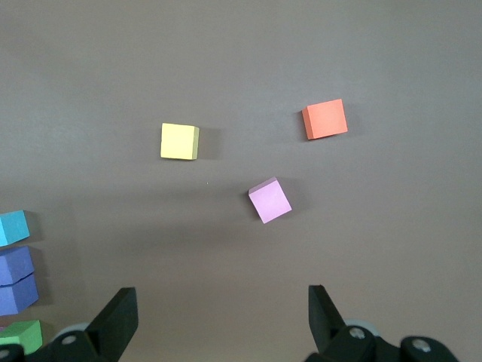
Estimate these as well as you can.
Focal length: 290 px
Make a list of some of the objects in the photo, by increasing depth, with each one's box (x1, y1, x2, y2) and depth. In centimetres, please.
orange cube: [302, 99, 348, 140], 51.4 cm
yellow cube: [160, 123, 199, 160], 53.1 cm
purple cube: [249, 177, 292, 223], 53.7 cm
purple cube: [0, 274, 38, 316], 58.4 cm
light blue cube: [0, 210, 29, 247], 59.3 cm
purple cube: [0, 246, 34, 287], 59.5 cm
green cube: [0, 321, 42, 354], 62.0 cm

